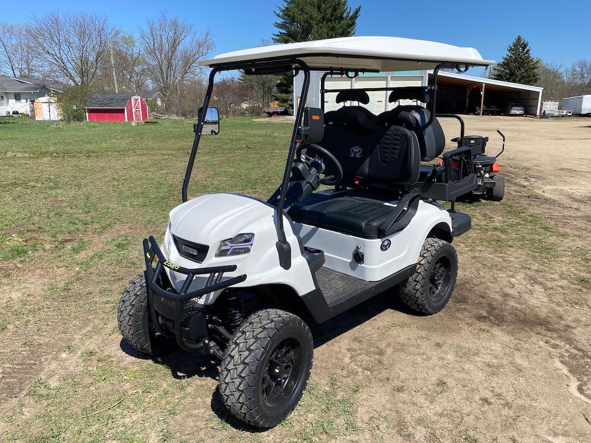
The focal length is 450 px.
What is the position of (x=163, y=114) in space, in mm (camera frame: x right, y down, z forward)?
(-13080, -10573, 44219)

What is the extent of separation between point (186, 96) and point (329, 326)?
143 feet

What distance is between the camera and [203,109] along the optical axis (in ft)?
10.6

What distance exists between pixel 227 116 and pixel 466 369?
130 feet

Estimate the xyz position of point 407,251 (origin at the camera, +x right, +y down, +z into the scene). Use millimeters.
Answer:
(865, 233, 3449)

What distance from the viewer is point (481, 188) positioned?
23.8 ft

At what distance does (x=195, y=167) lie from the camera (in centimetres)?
1129

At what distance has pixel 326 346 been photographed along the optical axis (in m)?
3.25

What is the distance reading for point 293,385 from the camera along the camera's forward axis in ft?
8.49

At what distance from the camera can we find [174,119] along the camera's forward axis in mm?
39844

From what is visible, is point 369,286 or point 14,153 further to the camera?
point 14,153

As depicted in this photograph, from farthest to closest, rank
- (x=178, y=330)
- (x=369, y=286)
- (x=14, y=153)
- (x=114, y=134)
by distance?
(x=114, y=134) → (x=14, y=153) → (x=369, y=286) → (x=178, y=330)

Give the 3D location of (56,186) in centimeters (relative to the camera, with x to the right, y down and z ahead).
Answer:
(-471, -69, 882)

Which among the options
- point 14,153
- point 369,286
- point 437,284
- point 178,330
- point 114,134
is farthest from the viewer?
point 114,134

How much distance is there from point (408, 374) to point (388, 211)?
1.19 meters

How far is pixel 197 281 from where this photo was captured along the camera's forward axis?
246 centimetres

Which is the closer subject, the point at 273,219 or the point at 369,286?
the point at 273,219

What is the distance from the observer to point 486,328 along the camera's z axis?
3498mm

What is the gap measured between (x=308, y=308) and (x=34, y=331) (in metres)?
2.25

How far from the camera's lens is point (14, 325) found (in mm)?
3529

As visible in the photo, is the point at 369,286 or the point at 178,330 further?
the point at 369,286

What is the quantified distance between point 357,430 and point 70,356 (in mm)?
2032

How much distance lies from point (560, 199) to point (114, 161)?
1072cm
